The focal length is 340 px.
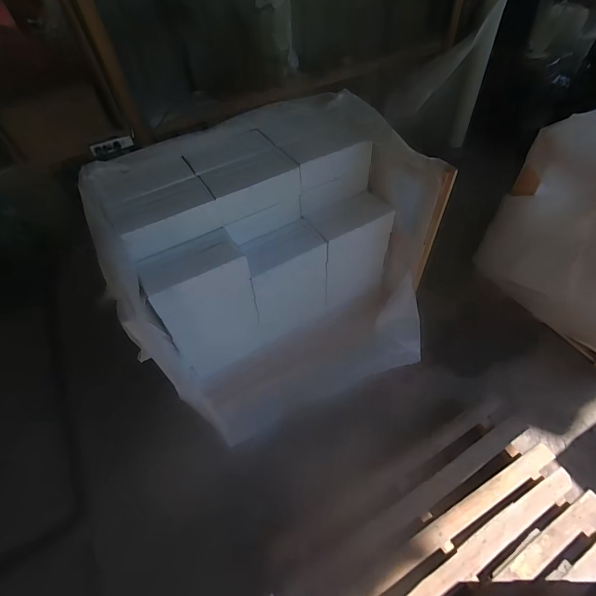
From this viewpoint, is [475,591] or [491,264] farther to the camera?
[491,264]

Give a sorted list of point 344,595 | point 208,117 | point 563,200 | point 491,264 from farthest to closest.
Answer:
point 208,117 > point 491,264 > point 563,200 > point 344,595

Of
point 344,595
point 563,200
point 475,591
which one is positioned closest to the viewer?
point 475,591

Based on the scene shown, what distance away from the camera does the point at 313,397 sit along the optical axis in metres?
1.419

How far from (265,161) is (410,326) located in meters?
0.912

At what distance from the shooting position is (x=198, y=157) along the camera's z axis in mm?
1280

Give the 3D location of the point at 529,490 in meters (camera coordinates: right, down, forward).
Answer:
(0.790, 0.656, 1.154)

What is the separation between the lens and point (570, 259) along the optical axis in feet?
4.581

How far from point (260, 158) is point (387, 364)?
39.02 inches

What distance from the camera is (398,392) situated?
4.596 ft

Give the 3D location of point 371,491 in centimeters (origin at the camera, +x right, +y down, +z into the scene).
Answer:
(27.9, 73.4, 128.4)

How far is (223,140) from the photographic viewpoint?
4.237 feet

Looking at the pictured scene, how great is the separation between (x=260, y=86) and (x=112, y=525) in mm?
2409

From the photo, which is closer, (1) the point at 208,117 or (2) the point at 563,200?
(2) the point at 563,200

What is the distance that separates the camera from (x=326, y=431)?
1.384 metres

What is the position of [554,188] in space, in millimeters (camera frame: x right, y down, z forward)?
(1022, -436, 1351)

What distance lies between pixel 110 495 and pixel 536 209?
2.219 m

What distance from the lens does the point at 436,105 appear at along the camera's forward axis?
89.82 inches

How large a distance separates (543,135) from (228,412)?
5.290ft

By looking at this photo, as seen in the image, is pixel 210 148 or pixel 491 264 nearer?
pixel 210 148

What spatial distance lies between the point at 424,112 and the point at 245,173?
1.614 metres

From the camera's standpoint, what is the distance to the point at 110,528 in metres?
1.486

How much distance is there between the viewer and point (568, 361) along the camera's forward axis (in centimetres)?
148.6
